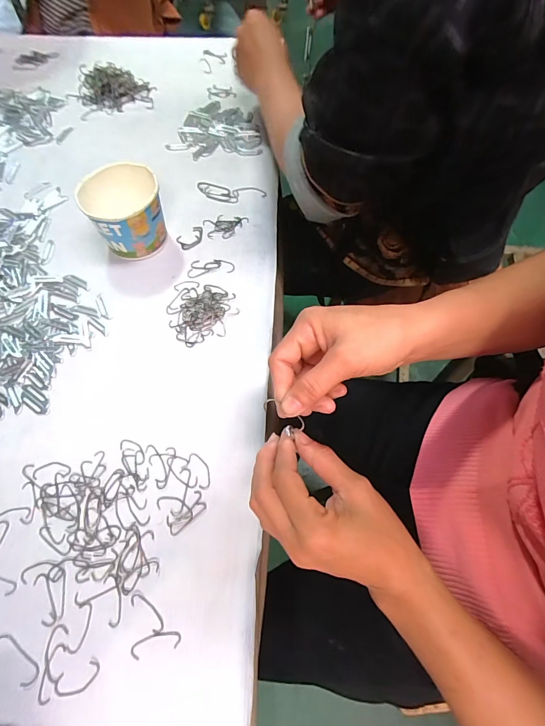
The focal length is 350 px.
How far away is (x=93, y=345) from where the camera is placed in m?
0.398

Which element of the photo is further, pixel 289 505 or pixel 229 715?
pixel 229 715

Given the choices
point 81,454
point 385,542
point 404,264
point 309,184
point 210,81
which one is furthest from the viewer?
point 210,81

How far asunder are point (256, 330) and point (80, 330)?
207 millimetres

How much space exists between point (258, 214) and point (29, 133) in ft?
1.337

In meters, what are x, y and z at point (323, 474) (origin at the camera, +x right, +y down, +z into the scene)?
(0.035, 0.077, 0.236)

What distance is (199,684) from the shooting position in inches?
10.31

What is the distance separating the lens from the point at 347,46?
29.4cm

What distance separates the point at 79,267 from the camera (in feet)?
1.465

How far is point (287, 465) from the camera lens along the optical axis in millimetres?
233

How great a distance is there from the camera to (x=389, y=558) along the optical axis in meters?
0.213

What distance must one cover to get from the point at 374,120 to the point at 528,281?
0.187m

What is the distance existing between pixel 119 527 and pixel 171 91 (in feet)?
2.214

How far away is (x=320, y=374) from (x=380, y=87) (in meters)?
0.247

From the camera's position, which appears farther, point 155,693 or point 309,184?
point 309,184

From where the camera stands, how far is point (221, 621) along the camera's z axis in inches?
11.01

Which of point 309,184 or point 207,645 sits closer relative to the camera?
point 207,645

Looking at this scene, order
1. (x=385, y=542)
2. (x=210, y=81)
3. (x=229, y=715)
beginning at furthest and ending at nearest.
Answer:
(x=210, y=81) > (x=229, y=715) > (x=385, y=542)

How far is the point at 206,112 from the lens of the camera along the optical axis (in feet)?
1.928

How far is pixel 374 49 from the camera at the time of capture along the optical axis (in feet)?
0.943

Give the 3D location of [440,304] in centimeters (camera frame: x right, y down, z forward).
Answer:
(11.9, -4.0, 25.5)

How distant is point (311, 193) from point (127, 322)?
0.256 m

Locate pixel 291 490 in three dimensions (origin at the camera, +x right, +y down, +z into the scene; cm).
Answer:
(1.2, 8.4, 22.2)
